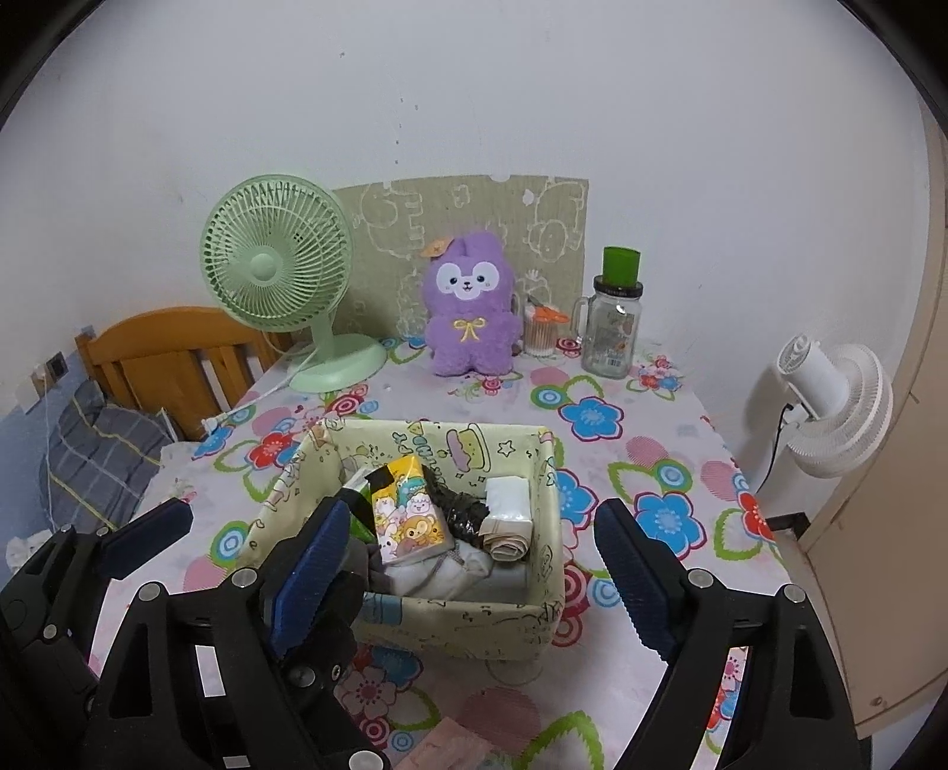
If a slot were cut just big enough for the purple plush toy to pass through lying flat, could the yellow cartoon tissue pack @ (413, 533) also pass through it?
yes
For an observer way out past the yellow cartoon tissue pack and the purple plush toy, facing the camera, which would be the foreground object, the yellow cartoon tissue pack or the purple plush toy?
the purple plush toy
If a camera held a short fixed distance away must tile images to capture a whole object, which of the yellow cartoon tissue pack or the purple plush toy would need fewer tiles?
the yellow cartoon tissue pack
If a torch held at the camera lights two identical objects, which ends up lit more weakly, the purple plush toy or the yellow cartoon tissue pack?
the purple plush toy
